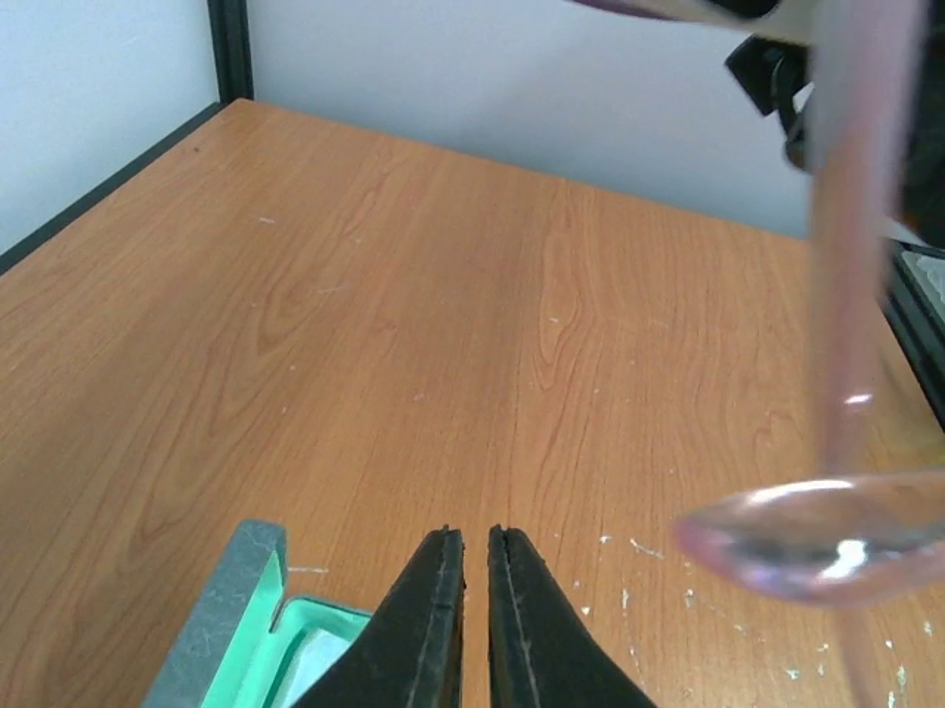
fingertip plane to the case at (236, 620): 6.5 cm
